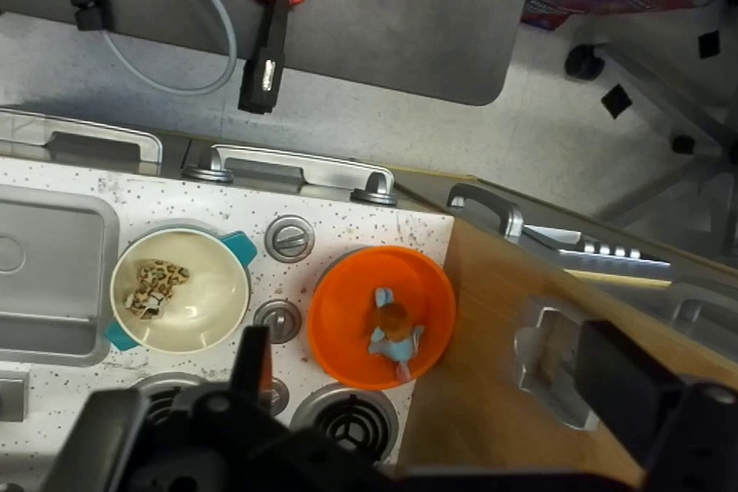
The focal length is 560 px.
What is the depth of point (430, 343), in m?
0.60
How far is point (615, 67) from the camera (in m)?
1.14
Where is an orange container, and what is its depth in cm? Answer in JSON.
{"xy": [334, 324], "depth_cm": 61.2}
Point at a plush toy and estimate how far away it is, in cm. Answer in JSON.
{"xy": [394, 331], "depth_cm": 60.7}
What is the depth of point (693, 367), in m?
0.31
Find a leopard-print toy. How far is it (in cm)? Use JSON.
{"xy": [156, 289], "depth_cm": 54.0}
